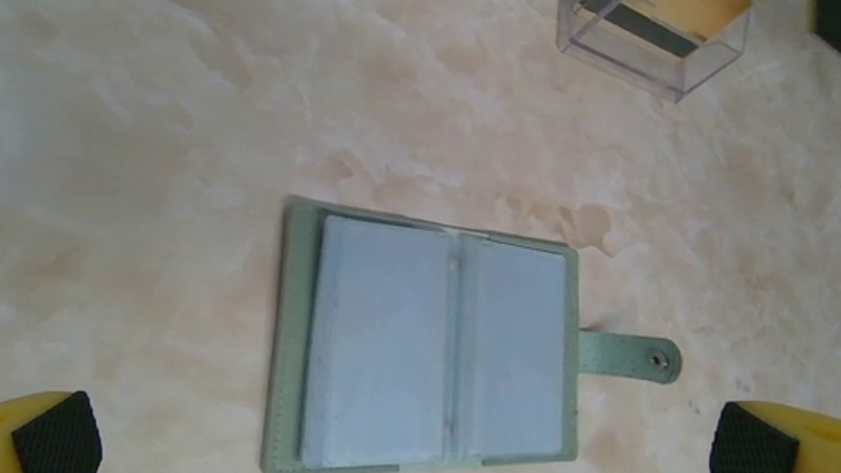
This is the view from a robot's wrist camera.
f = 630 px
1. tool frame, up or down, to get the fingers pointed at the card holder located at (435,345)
down
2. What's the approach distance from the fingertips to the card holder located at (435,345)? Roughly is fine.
approximately 15 cm
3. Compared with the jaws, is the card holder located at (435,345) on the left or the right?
right
